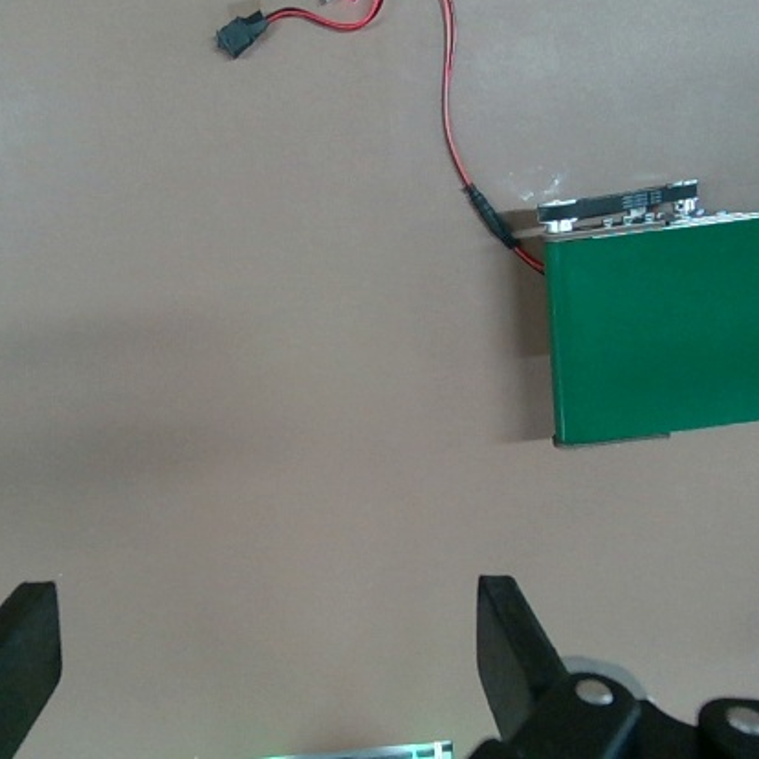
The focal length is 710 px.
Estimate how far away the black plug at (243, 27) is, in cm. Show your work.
Real size: about 3.7 cm
Opposite edges: (223, 48), (259, 12)
Size in the image = sqrt((259 - 223)^2 + (48 - 12)^2) = 51 px
Distance = focal length * real size / size in the image = 710 * 3.7 / 51 = 51.5 cm
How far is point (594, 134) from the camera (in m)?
0.54
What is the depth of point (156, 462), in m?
0.59
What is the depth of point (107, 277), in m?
0.56
